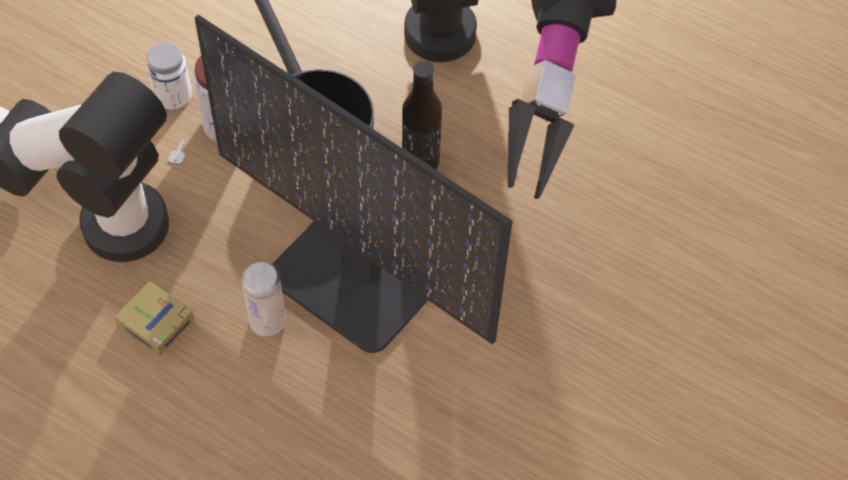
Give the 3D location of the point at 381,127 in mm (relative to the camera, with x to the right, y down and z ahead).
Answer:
(-68, -180, 2249)

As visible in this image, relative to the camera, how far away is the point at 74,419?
1975 mm

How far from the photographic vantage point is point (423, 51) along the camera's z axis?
230.2 cm

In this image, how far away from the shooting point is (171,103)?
223.9 centimetres

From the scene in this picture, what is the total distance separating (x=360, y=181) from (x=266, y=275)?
0.212 metres

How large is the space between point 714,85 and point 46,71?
109.5 cm

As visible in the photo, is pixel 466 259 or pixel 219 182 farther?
pixel 219 182

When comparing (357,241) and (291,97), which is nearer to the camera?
(291,97)

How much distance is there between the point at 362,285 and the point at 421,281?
6.69 inches

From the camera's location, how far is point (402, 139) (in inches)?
84.87

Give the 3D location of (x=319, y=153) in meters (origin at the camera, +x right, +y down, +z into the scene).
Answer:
(-0.139, -0.115, 1.866)

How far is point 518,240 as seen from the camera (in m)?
2.144

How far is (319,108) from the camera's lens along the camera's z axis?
1.775 meters

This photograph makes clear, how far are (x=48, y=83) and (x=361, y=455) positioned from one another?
830 millimetres

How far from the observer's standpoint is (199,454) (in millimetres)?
1951

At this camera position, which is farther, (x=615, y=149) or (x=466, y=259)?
(x=615, y=149)

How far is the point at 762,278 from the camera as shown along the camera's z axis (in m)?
2.117
